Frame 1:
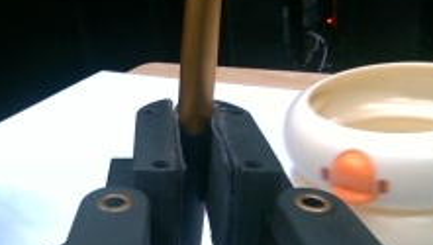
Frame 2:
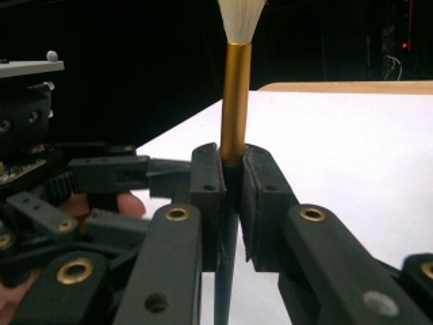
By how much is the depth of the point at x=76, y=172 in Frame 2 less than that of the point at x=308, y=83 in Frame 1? 0.373m.
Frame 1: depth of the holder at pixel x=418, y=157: 0.169m.
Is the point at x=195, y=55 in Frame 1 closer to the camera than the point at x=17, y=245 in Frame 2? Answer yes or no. Yes.
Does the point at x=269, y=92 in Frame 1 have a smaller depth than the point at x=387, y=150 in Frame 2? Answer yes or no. No.
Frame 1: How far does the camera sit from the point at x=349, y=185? 0.176m.
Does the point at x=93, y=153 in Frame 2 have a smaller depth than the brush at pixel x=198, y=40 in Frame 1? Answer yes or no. No.
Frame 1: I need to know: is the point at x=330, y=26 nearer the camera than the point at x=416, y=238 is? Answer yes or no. No.
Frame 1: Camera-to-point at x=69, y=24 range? 1.402m.
